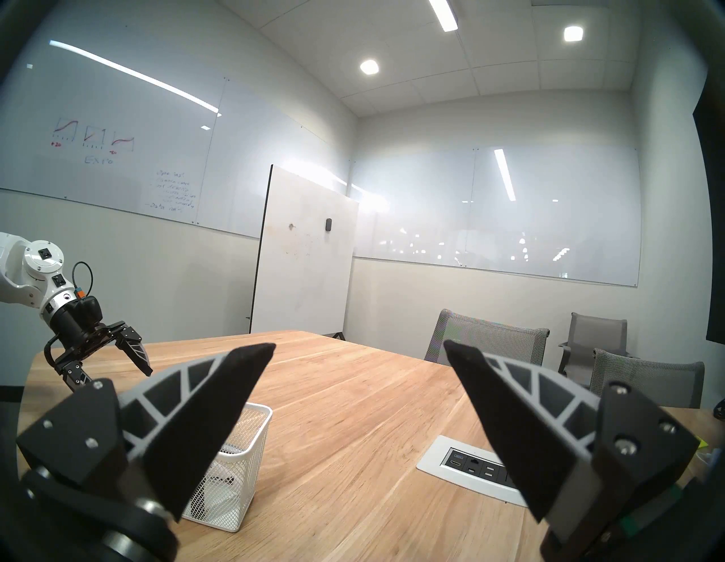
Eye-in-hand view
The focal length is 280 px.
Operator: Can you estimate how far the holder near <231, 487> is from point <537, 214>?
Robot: 275 cm
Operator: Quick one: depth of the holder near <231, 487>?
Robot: 23 cm
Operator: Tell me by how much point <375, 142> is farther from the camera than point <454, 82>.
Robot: 77 cm
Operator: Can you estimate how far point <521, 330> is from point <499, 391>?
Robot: 108 cm
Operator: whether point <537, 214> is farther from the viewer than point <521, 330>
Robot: yes
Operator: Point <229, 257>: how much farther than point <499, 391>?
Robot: 214 cm
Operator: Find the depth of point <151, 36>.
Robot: 141 cm
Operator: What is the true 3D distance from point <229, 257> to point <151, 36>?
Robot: 174 cm
